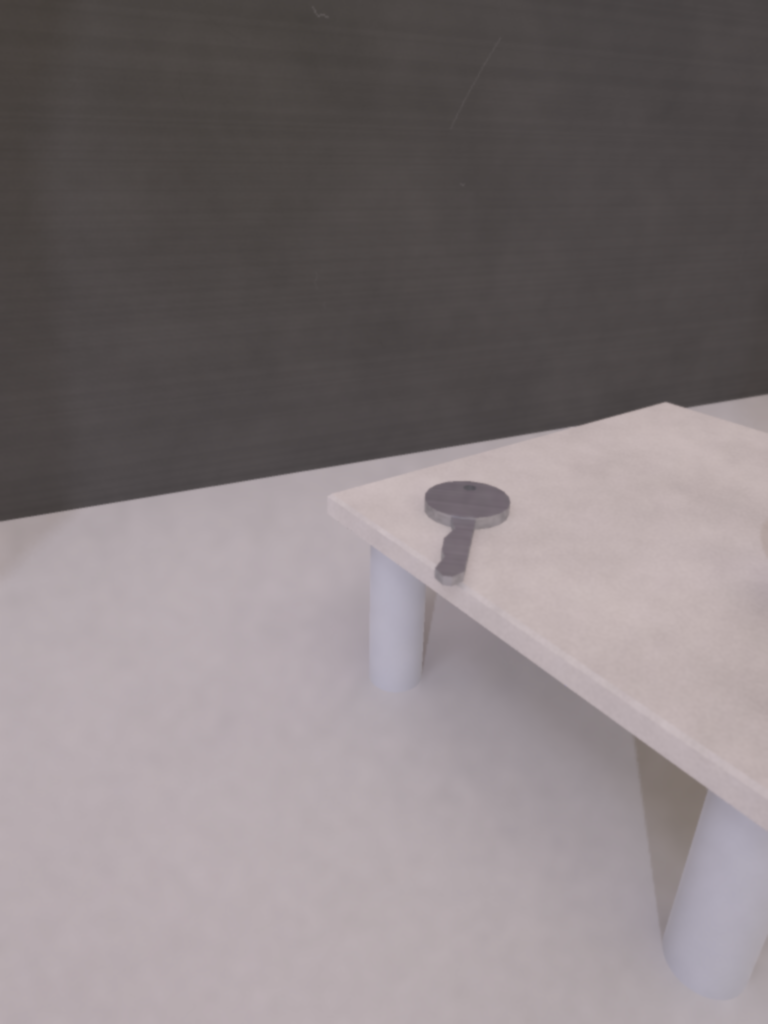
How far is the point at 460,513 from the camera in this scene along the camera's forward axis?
0.659ft

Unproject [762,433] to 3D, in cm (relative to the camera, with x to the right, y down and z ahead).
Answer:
(14.5, -3.0, 27.5)

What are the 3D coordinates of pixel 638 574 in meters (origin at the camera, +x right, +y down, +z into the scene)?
(0.064, 0.016, 0.180)

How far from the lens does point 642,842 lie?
0.190m

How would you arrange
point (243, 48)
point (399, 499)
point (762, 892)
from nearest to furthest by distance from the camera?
point (762, 892) → point (399, 499) → point (243, 48)

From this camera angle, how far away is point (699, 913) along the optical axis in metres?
0.148

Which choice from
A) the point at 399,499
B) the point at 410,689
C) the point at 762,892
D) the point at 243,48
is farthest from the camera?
the point at 243,48

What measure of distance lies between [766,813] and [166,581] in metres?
0.239

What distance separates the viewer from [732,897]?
14.1 cm

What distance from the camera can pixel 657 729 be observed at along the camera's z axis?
0.135m

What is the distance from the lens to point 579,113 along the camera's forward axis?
1.271ft

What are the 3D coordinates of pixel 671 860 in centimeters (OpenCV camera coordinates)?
(7.4, 9.0, 18.5)

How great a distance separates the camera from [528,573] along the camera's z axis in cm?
18.0

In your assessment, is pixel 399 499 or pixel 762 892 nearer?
pixel 762 892

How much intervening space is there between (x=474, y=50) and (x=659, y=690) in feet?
1.096

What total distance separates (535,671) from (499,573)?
86 millimetres

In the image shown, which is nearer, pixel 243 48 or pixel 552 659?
pixel 552 659

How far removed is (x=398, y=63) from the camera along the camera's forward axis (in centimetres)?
33.7

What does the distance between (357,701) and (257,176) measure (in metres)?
0.243

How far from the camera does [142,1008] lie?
151 mm

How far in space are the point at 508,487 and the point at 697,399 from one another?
1.176 ft

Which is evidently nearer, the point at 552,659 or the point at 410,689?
the point at 552,659

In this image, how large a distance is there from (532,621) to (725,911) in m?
0.068
